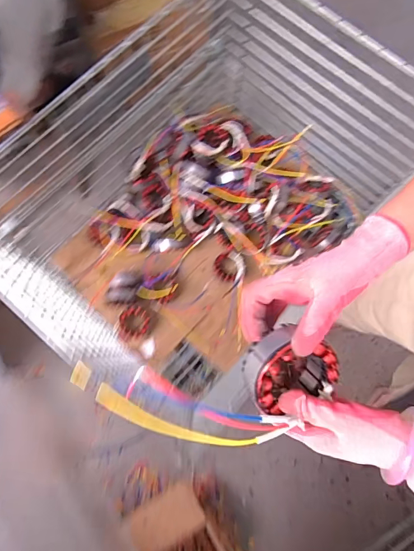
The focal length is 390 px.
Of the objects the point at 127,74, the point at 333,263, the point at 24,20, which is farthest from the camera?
the point at 24,20

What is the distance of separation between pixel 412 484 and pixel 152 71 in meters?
0.859

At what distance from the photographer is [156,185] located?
1050 millimetres

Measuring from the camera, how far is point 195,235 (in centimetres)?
108.3

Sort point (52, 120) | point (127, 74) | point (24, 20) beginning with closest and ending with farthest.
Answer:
point (52, 120) < point (127, 74) < point (24, 20)

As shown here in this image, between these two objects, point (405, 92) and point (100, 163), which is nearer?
point (405, 92)

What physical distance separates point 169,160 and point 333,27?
50.0cm

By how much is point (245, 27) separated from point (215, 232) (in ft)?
1.664

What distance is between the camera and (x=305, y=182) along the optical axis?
1.107 meters

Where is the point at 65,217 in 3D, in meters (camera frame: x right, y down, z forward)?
(-0.385, -0.158, 1.047)

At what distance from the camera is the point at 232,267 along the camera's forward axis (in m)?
1.097

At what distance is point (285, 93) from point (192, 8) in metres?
0.314

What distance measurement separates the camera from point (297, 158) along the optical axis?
1109 mm

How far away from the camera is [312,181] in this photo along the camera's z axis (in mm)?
1139

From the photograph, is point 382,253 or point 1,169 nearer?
point 382,253

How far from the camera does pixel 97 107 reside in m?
0.783

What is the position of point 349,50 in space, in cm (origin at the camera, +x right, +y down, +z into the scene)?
(27.5, -43.7, 74.0)

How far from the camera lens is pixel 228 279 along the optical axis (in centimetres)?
109.3

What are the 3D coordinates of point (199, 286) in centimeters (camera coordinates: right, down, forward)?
(-2.3, 2.8, 109.4)

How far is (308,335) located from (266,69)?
83.9cm

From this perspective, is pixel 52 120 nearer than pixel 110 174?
Yes

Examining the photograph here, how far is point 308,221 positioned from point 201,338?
0.442 meters

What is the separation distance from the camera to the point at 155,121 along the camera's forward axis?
996mm
